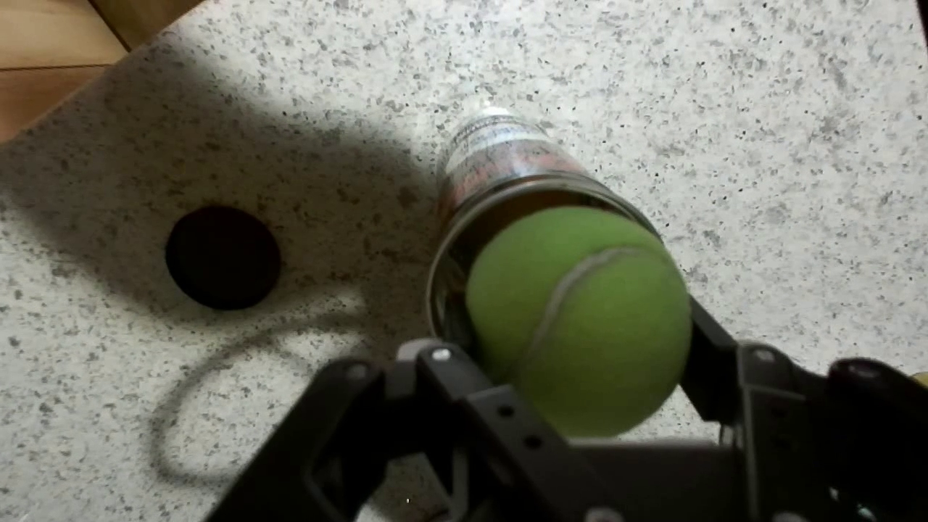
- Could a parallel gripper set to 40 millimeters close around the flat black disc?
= no
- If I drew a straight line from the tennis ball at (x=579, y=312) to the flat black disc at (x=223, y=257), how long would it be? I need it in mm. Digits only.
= 316
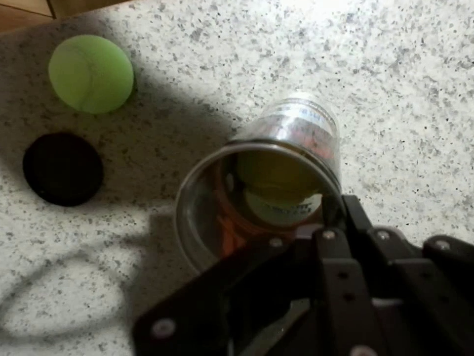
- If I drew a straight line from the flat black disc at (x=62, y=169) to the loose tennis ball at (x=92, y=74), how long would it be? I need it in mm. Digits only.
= 126
